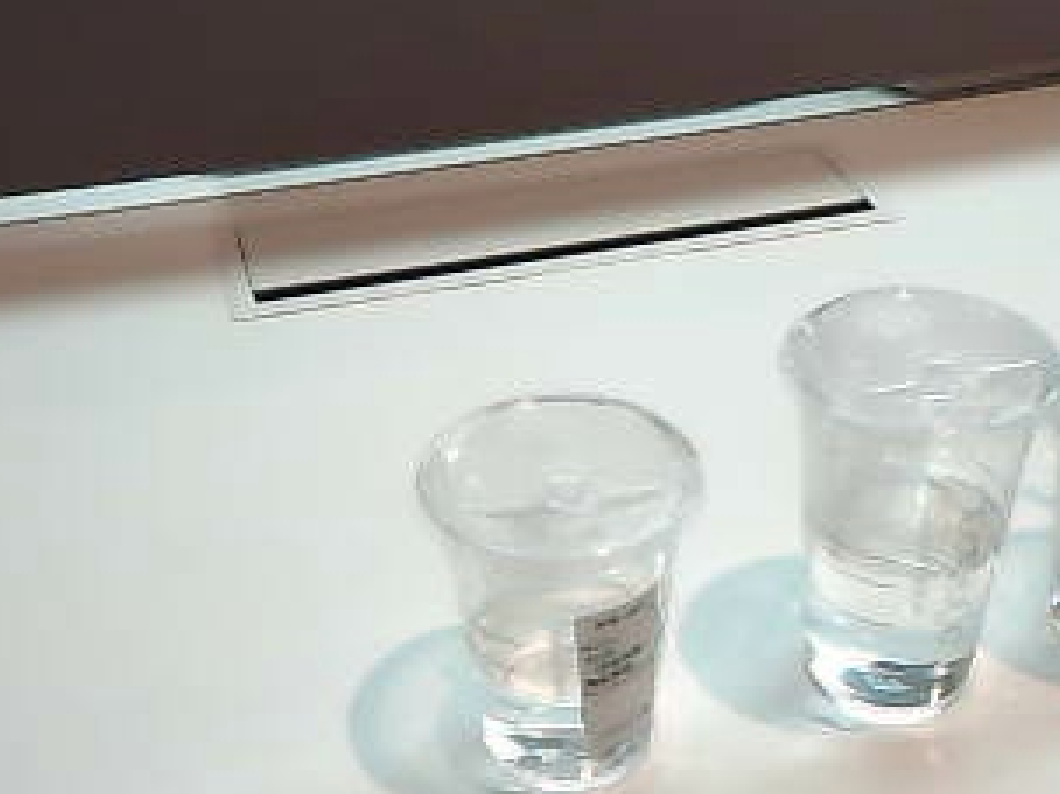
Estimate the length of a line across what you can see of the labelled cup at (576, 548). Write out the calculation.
Physical size ≈ 14.1 cm
Opposite edges: (537, 396), (633, 765)
Apparent size = √((633 - 537)² + (765 - 396)²) = 381 px
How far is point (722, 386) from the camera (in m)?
0.81
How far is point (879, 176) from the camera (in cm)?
101.4
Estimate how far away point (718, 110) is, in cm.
105.5
